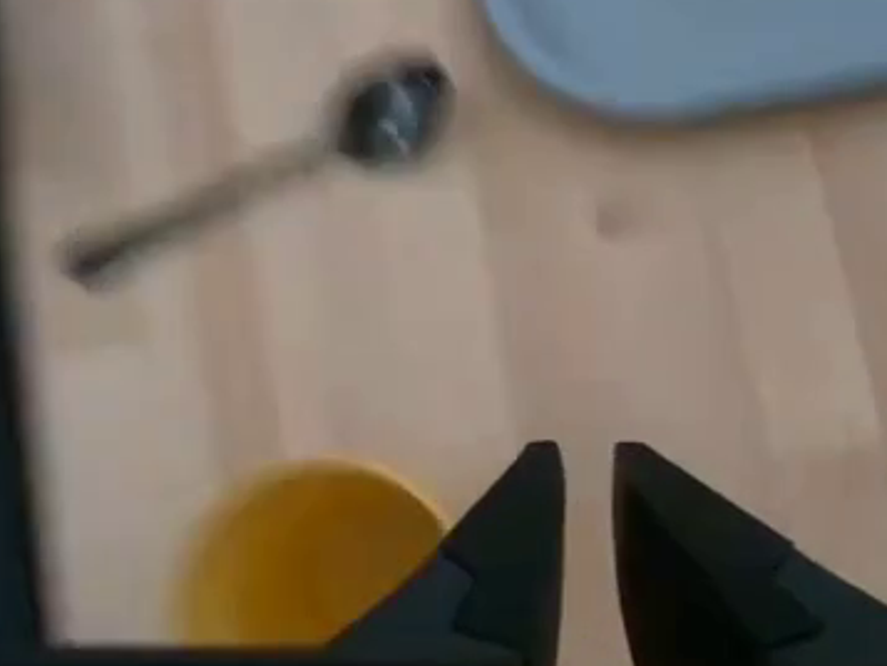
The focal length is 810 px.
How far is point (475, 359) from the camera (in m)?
0.32
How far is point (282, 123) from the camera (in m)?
0.33
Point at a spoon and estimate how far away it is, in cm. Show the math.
Position in the image: (386, 118)
Opposite edges: (64, 247), (450, 89)
Size in the image = √((450 − 64)² + (247 − 89)²) = 417 px
Real size ≈ 17.0 cm
Depth = focal length × real size ÷ size in the image = 810 × 17.0 ÷ 417 = 33.0 cm
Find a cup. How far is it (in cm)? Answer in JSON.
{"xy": [326, 533], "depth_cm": 26.2}
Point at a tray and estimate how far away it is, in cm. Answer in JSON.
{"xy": [684, 11], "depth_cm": 34.0}
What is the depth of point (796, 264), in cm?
32.6
